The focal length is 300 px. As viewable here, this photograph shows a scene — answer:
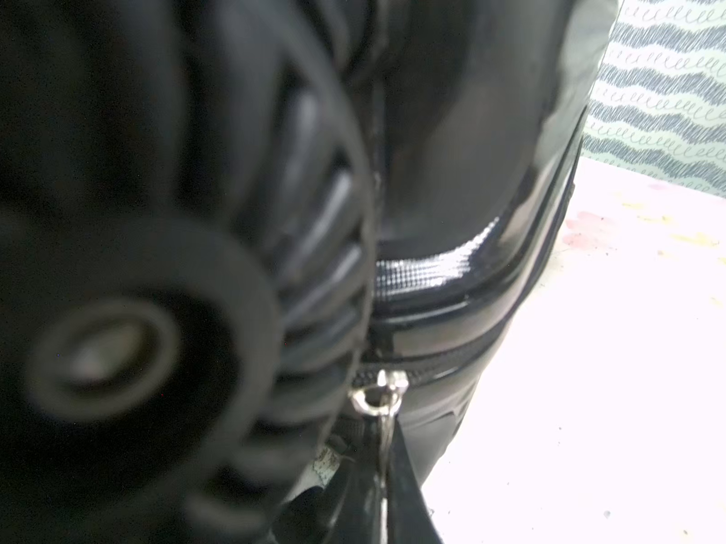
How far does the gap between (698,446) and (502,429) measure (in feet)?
0.394

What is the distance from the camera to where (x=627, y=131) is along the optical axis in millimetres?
526

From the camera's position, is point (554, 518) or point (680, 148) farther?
point (680, 148)

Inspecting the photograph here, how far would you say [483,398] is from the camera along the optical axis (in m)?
0.205

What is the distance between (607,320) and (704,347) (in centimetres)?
6.9

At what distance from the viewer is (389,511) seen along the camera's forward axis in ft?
0.211

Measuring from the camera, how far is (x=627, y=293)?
0.901 ft

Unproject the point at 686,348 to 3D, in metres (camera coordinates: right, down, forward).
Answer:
(0.259, 0.058, 0.227)

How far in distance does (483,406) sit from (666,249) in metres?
0.315

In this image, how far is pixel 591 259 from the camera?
12.39 inches

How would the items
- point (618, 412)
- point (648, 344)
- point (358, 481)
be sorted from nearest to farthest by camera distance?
point (358, 481), point (618, 412), point (648, 344)

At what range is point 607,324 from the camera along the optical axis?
0.815 feet

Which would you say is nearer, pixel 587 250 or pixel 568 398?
pixel 568 398

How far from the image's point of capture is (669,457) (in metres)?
0.173

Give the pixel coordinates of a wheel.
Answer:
(109,347)

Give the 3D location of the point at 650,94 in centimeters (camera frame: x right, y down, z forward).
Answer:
(49.6, -28.7, 48.5)

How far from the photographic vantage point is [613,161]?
56.2 cm

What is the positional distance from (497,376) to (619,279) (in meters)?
0.190
